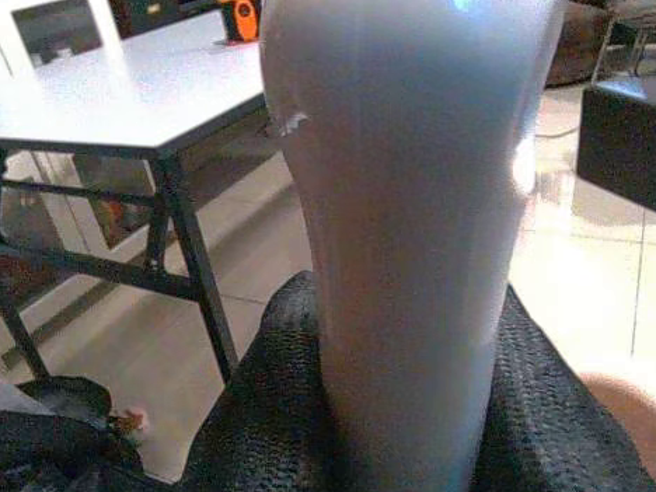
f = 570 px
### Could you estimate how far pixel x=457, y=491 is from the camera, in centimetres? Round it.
7 cm

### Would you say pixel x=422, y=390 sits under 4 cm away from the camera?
Nope

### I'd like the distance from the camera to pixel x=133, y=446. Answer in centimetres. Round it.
104 cm

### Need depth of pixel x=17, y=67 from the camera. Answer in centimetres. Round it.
132 cm

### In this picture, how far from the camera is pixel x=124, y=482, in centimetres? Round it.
81 cm

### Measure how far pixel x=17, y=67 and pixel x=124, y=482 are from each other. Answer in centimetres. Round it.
99 cm

